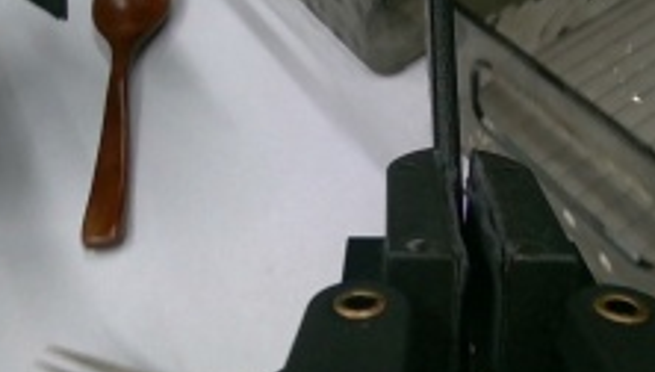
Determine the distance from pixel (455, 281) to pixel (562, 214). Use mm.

148 millimetres

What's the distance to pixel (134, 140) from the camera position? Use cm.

29.6 centimetres

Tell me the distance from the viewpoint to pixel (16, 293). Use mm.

258 millimetres

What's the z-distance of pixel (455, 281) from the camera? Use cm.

7.2 centimetres

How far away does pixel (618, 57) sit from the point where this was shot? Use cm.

27.2 centimetres

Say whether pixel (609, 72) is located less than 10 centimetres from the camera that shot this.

no

